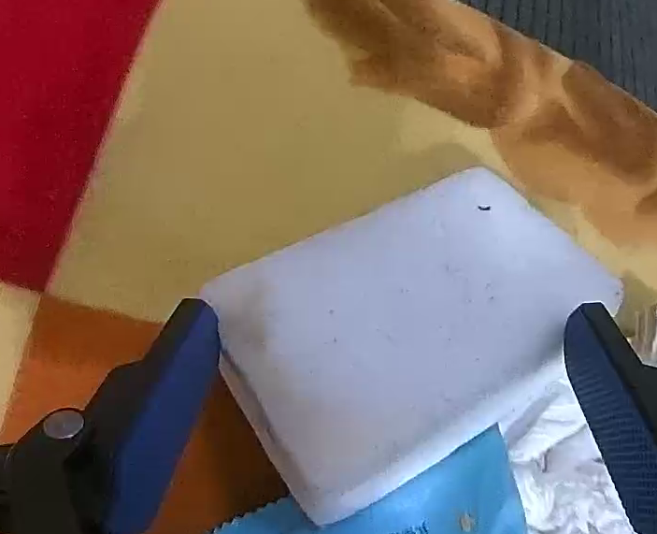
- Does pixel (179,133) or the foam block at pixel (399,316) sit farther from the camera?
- Pixel (179,133).
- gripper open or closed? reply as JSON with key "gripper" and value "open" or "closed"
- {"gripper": "open"}
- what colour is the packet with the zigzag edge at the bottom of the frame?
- light blue
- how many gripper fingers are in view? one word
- two
